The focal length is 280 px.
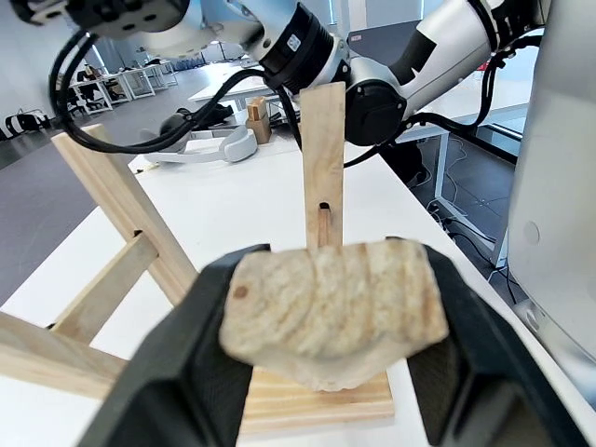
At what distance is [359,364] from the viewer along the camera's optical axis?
2.44 inches

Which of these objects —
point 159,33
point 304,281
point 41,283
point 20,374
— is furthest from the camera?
point 41,283

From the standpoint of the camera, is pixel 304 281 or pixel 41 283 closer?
pixel 304 281

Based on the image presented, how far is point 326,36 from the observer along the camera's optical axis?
26.0 centimetres

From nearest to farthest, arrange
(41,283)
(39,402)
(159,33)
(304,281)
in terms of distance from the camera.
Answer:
(304,281) < (159,33) < (39,402) < (41,283)

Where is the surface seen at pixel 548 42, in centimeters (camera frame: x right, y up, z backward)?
(16.6, 13.9, -19.6)

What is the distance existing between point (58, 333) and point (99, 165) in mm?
117

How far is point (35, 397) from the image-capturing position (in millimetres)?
283

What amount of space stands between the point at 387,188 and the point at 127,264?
1.449ft

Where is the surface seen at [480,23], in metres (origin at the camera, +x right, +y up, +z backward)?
(0.160, 0.209, -0.273)

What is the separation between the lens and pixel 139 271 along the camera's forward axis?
224mm

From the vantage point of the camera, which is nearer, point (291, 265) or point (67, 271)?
point (291, 265)

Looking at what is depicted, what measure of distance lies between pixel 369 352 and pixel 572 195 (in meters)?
0.221

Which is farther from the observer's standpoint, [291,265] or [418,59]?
[418,59]

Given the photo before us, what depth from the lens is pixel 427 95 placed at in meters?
0.310

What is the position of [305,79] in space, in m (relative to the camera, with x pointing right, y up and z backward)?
(-0.009, 0.149, -0.266)

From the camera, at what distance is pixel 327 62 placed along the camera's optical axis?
0.264 m

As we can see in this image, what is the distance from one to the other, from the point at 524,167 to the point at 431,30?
172 mm

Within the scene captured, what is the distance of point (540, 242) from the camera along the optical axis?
0.748 feet

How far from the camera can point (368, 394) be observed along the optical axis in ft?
0.782

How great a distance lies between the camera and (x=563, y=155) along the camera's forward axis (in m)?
0.196

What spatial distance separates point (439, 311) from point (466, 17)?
1.110 feet

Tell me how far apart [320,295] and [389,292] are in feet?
0.049
